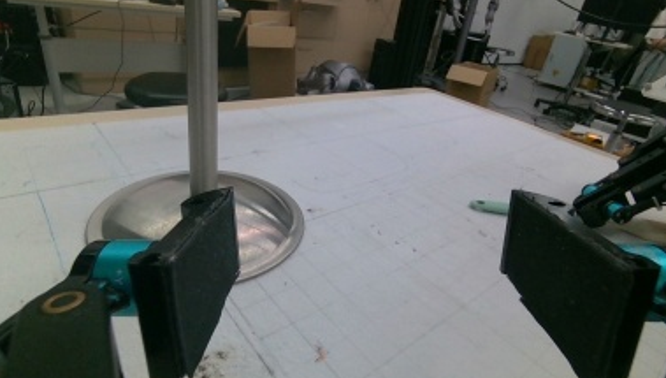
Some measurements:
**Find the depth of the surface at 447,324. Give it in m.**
0.22m

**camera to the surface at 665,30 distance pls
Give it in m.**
2.93m

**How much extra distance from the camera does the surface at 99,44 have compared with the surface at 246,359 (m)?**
1.47m

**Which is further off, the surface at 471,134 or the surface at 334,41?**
the surface at 334,41

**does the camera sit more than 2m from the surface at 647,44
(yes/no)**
yes

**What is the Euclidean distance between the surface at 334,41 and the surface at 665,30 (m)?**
2.55m

